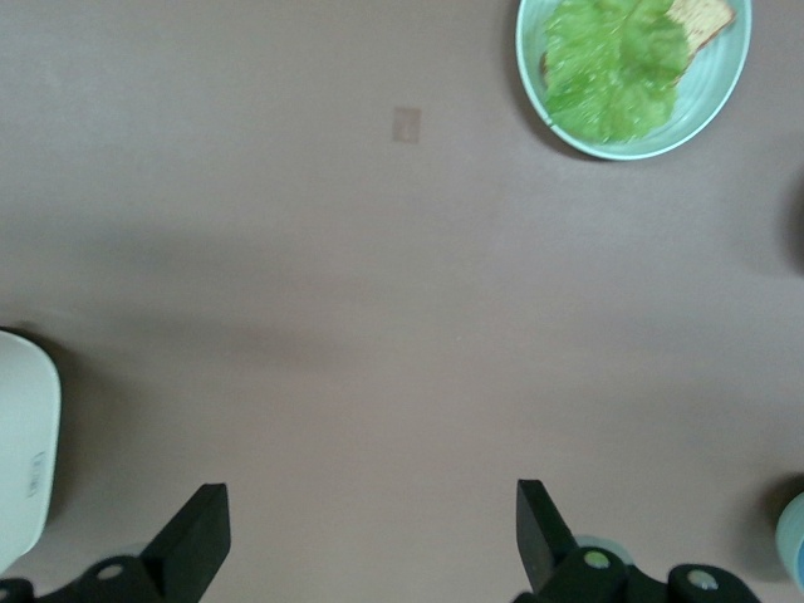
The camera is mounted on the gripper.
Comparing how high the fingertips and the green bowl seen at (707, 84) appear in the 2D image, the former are lower.
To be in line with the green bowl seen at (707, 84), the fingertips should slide 27 cm right.
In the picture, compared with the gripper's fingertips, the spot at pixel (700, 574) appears lower.
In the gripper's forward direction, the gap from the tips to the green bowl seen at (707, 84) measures 27 cm.
